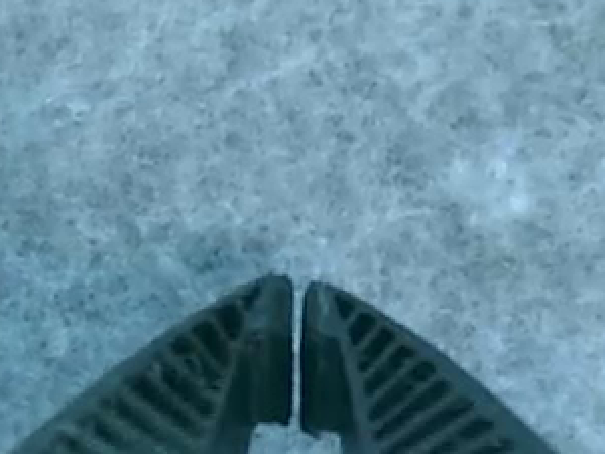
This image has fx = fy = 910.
Query: Please verify whether the lens is less than 10 inches from point (537, 428). Answer yes or no.
Result: yes
Query: Estimate the camera's range to point (49, 350). Round it.
Result: Roughly 6 inches from the viewpoint.
Query: I want to know how far point (226, 142) is from point (3, 319). Round it.
Result: About 2 inches.
Query: Is point (589, 224) more than 2 inches from where the picture was taken? Answer yes or no.
Result: yes
Query: For this image, determine the depth of point (226, 142). Round it.
Result: About 6 inches from the camera.
Query: Tell me the distance from the viewpoint to point (3, 319). Round it.
Result: Its depth is about 6 inches.
Query: Camera distance of point (482, 346)? Round it.
Result: I'd say 5 inches.
